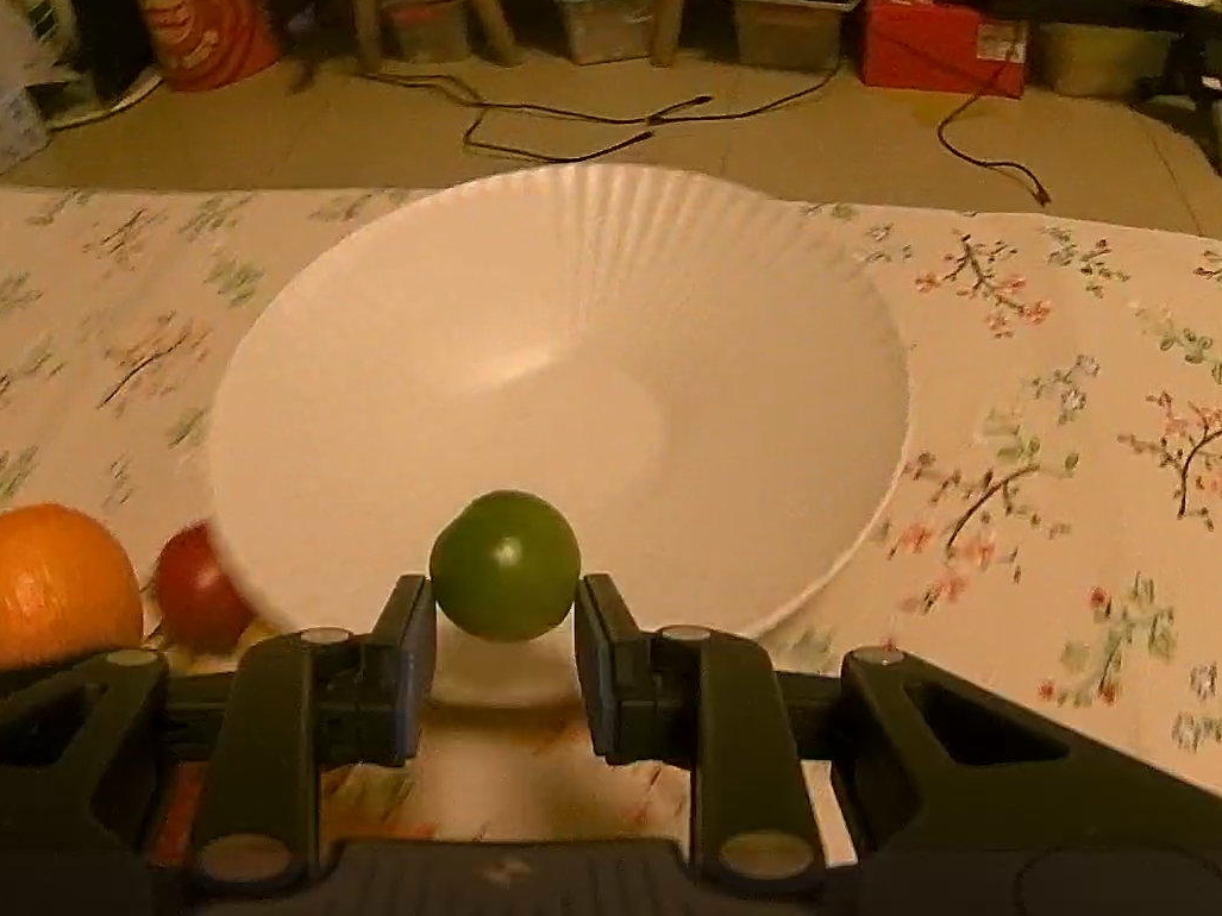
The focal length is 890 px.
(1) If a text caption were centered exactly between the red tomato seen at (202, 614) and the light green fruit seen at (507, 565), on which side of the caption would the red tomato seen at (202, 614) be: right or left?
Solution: left
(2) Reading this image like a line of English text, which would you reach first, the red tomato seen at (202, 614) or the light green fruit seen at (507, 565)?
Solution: the red tomato
